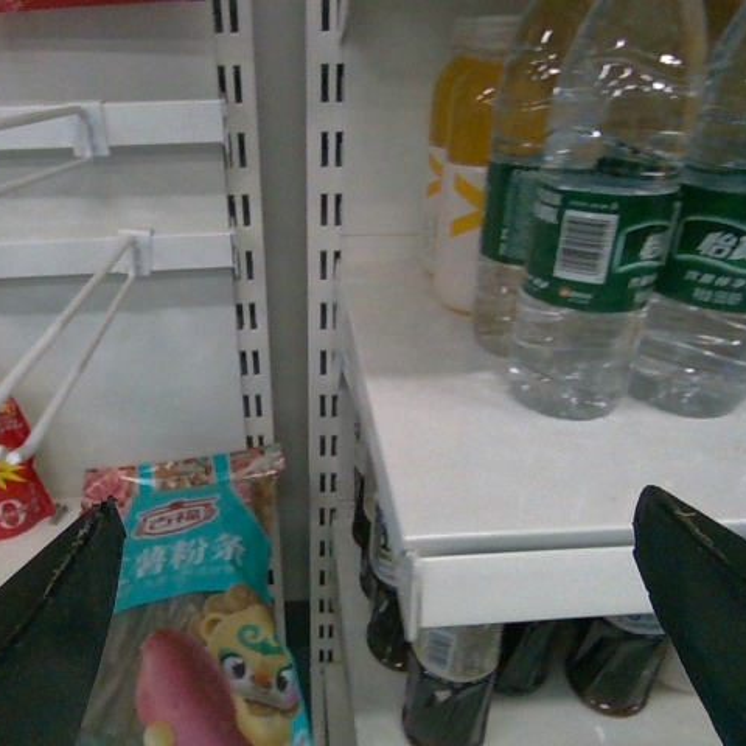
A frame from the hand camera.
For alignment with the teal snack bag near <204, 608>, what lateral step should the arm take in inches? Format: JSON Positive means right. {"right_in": -3.6}
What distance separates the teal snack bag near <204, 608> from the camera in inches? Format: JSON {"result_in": 18.1}
